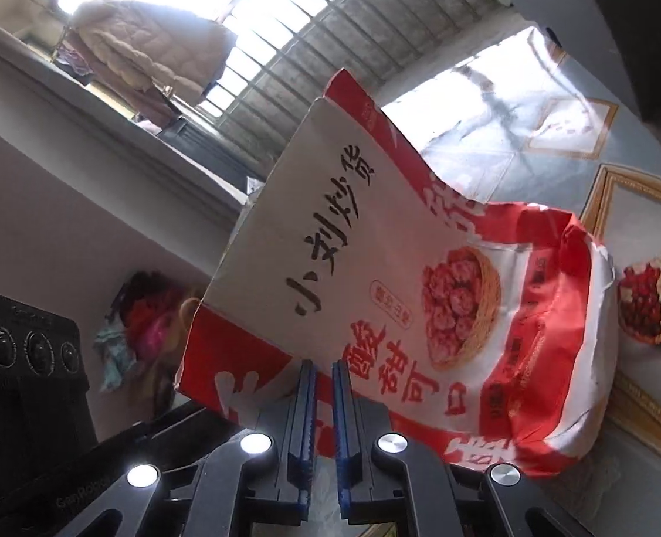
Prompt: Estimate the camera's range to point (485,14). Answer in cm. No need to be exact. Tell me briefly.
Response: The range from the camera to point (485,14) is 157 cm.

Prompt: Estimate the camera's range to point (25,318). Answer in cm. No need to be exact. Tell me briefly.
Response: The range from the camera to point (25,318) is 12 cm.

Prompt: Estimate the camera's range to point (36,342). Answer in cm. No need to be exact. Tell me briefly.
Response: The range from the camera to point (36,342) is 12 cm.

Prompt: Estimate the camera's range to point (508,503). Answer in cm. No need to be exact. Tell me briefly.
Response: The range from the camera to point (508,503) is 5 cm.

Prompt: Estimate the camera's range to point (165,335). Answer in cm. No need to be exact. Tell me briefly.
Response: The range from the camera to point (165,335) is 122 cm.

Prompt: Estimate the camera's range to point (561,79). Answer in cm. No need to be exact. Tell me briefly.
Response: The range from the camera to point (561,79) is 23 cm.

